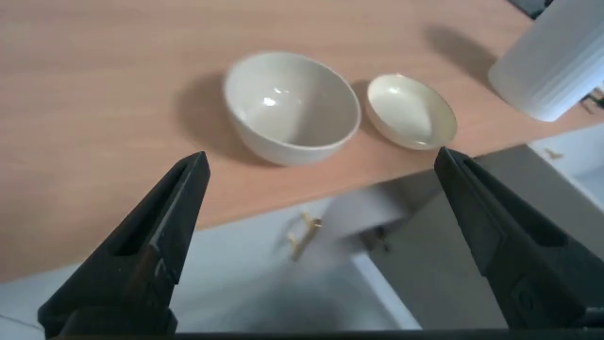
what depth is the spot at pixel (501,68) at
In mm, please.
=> 551 millimetres.
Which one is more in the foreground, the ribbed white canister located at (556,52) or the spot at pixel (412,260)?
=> The ribbed white canister located at (556,52).
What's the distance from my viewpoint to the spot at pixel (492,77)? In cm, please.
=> 56.9 centimetres.
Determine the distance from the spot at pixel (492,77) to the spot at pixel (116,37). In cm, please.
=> 62.2 centimetres.
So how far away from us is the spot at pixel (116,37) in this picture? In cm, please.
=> 39.4 centimetres.
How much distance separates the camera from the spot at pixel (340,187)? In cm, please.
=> 33.5 centimetres.
